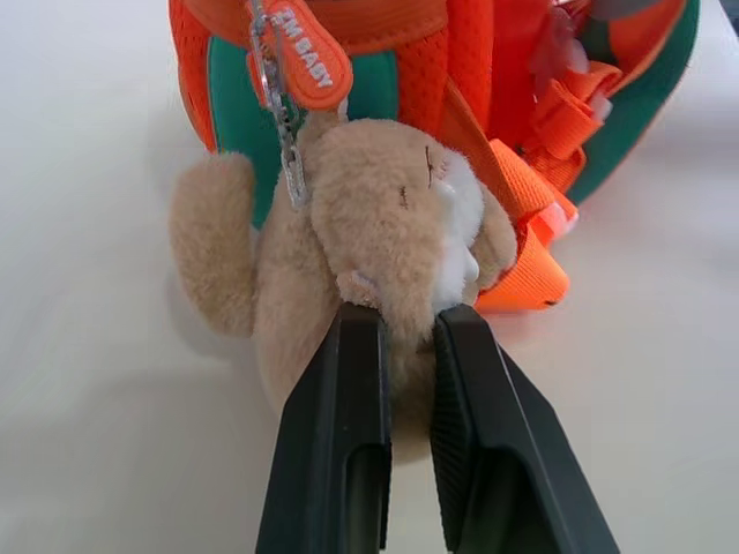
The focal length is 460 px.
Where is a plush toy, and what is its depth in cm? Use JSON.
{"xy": [398, 233], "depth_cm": 8.5}
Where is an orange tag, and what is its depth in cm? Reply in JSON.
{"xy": [316, 66], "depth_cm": 9.4}
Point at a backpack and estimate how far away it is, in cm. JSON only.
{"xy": [450, 60], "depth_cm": 11.8}
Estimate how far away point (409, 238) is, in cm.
8.5
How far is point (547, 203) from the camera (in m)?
0.16
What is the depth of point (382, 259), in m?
0.08
